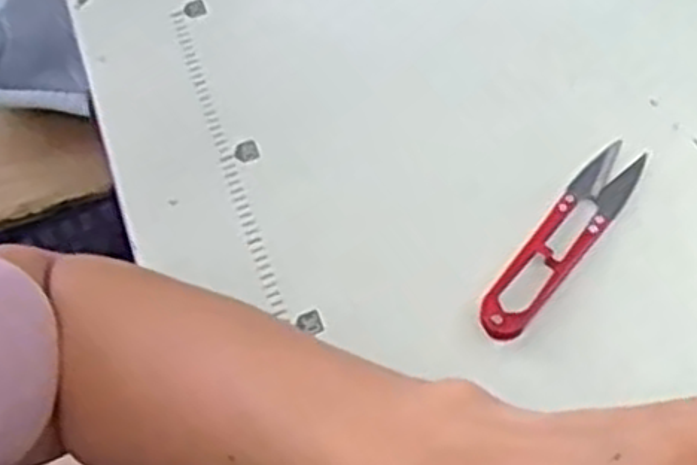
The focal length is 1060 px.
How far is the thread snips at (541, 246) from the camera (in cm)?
48.4
